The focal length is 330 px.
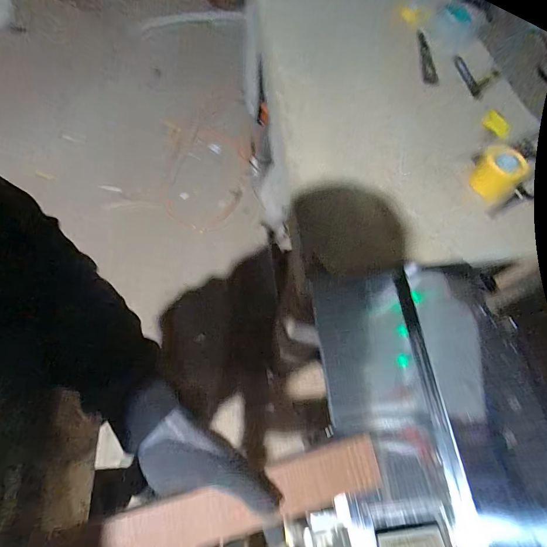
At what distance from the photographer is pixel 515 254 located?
51.5 cm

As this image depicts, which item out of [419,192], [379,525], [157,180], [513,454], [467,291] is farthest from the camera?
[157,180]

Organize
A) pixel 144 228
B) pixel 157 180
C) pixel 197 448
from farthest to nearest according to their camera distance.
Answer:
1. pixel 157 180
2. pixel 144 228
3. pixel 197 448

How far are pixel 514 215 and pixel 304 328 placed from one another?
59.1cm

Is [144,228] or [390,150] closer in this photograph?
[390,150]

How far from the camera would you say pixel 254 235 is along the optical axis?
156.7cm

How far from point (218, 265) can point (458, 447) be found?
4.228 ft

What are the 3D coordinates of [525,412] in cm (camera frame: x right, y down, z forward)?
(49.0, 27.0, 64.6)

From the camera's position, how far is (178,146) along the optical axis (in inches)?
69.36

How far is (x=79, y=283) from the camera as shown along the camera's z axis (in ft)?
1.195

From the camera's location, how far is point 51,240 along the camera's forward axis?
0.342m

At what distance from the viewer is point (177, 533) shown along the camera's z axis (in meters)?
0.307

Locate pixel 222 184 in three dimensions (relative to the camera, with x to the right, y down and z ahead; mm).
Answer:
(-275, -477, 1784)

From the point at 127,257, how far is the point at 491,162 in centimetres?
157.2

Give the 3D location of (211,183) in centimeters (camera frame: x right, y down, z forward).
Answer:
(-33.3, -48.5, 179.0)

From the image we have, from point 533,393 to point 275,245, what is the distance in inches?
27.92

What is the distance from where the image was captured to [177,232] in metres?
1.649

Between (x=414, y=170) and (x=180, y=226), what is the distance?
1.261 meters

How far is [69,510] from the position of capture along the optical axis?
0.391 meters

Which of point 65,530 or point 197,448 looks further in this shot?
point 65,530

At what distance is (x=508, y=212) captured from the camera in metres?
0.557

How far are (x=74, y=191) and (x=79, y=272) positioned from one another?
1522 mm

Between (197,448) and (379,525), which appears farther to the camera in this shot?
(379,525)
